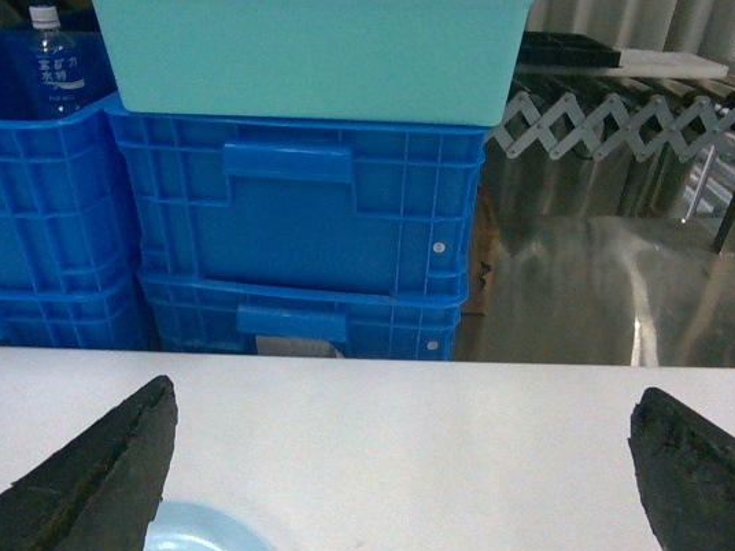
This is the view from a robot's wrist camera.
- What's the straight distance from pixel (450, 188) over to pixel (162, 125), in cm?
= 23.6
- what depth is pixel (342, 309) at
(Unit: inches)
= 20.0
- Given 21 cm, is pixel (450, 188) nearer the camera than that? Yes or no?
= no
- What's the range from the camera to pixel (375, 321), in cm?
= 51.4
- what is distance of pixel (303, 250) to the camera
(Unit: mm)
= 487
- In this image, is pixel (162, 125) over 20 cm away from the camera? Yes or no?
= yes
